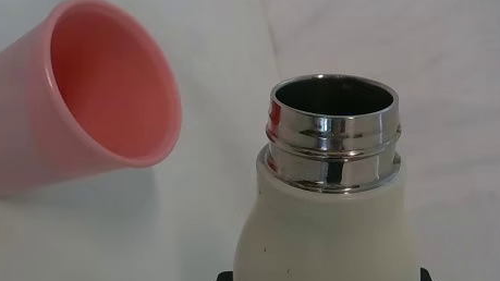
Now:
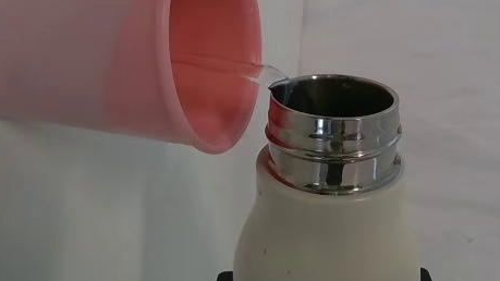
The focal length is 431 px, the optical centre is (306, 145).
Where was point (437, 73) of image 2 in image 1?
[407, 50]
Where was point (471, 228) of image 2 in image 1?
[489, 182]
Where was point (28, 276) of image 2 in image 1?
out of view
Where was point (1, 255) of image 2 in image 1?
out of view
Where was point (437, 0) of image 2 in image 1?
out of view
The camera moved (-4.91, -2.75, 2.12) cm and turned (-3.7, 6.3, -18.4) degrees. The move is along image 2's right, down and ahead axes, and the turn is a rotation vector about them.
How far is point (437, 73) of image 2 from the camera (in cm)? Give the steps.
In image 1: (407, 50)
Lens distortion: small
With the camera's turn undone = (407, 50) rotated by (3.7, -6.3, 18.4) degrees = (389, 53)
Parallax in x = 389 - 437 = -48 px
Pixels from centre = 389 - 306 = 83 px
Depth = (focal length * move right - pixels from centre * move ahead) / parallax = (431 * (-4.91) - 83 * 2.12) / (-48) = (-2116.21 - 175.96) / (-48) = -2292.17 / (-48) = 47.8 cm
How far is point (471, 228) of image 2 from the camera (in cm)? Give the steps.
In image 1: (489, 182)
Lens distortion: small
With the camera's turn undone = (489, 182) rotated by (3.7, -6.3, 18.4) degrees = (420, 200)
Parallax in x = 420 - 471 = -51 px
Pixels from centre = 420 - 306 = 114 px
Depth = (focal length * move right - pixels from centre * move ahead) / parallax = (431 * (-4.91) - 114 * 2.12) / (-51) = (-2116.21 - 241.68) / (-51) = -2357.89 / (-51) = 46.2 cm
